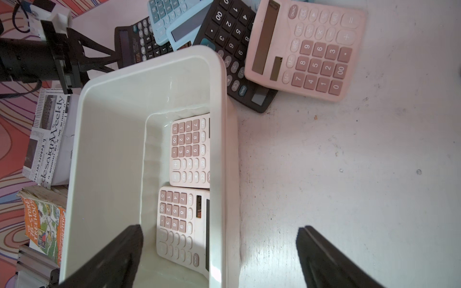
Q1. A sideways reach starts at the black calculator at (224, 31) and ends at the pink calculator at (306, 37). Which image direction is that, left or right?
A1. right

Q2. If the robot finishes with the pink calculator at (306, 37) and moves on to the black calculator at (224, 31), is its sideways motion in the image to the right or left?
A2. left

